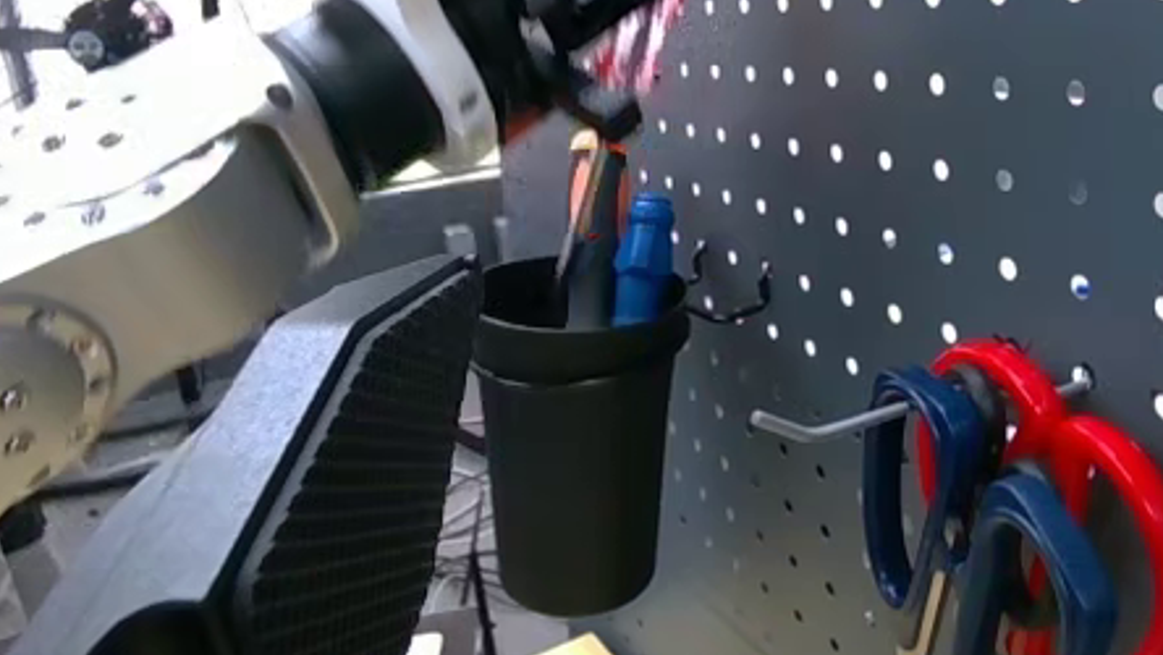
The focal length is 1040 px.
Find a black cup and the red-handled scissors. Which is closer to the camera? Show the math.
Black cup: at (569, 399), depth ≈ 33.5 cm
Red-handled scissors: at (1070, 441), depth ≈ 22.9 cm
Comparison: 22.9 < 33.5
Closer: red-handled scissors
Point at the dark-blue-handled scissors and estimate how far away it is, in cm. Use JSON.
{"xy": [983, 512], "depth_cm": 22.4}
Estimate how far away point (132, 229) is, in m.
0.198
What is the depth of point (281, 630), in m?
0.063
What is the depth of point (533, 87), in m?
0.265
